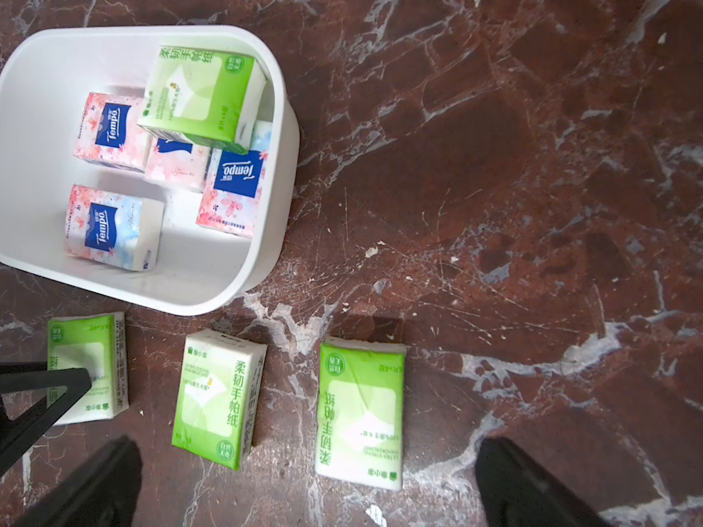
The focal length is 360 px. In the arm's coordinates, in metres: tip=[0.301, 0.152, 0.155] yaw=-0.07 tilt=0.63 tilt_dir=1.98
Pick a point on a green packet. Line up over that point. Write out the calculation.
Green packet: at (359, 409)
Going straight down, the gripper lands at: (376, 358)
Error right in the image ~ -0.010 m
Error up in the image ~ -0.028 m
Image right, in the arm's axes = (cos(yaw), sin(yaw)) = (cos(-0.07), sin(-0.07)) = (0.998, -0.070)
Image up, in the arm's axes = (-sin(yaw), cos(yaw)) = (0.070, 0.998)
Move = error right * image right + error up * image up = -0.010 * (0.998, -0.070) + (-0.028) * (0.070, 0.998) = (-0.012, -0.027) m
Target = tip + move = (0.301, 0.152) + (-0.012, -0.027) = (0.289, 0.125) m
Distance to move = sqrt((-0.012)**2 + (-0.027)**2) = 0.030 m
Lined up to begin with (within 0.02 m)? 0.030 >= 0.02, so no
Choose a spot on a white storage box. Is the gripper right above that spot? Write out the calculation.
White storage box: at (67, 64)
Going straight down, the gripper lands at: (376, 358)
Error right in the image ~ -0.242 m
Error up in the image ~ 0.204 m
Image right, in the arm's axes = (cos(yaw), sin(yaw)) = (cos(-0.07), sin(-0.07)) = (0.998, -0.070)
Image up, in the arm's axes = (-sin(yaw), cos(yaw)) = (0.070, 0.998)
Move = error right * image right + error up * image up = -0.242 * (0.998, -0.070) + 0.204 * (0.070, 0.998) = (-0.227, 0.221) m
Target = tip + move = (0.301, 0.152) + (-0.227, 0.221) = (0.074, 0.373) m
Distance to move = sqrt((-0.227)**2 + 0.221**2) = 0.317 m
Lined up (within 0.02 m)? 0.317 >= 0.02, so no
